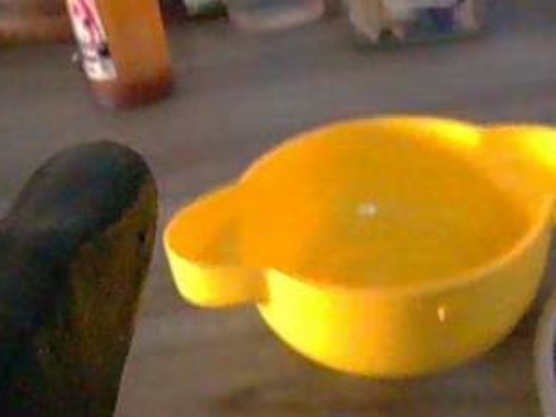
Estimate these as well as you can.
Taking depth into account, what's the distance between the yellow bowl at [375, 238] and the surface at [4, 301], in mm? No need to be exact. Spell it out.
Answer:
two hundred nineteen millimetres
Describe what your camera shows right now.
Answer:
A yellow bowl with a handle or spout on either side sits on a greyish-brown wooden-looking surface. Behind it are the lower part of an orange bottle-like container with a label and some blurry items along the top edge. A dark, rounded finger-like shape, probably part of my gripper, comes in from the left.
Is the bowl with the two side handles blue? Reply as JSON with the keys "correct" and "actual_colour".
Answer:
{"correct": false, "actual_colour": "yellow"}
Report the depth value at the surface at [380, 201]. Measure in mm. No need to be exact. Spell it out.
Answer:
two hundred eighty-two millimetres
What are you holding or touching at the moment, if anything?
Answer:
Nothing, as far as I can see.
Please determine whether the yellow bowl at [375, 238] is closer to the camera than the surface at [4, 301].
Answer:
no
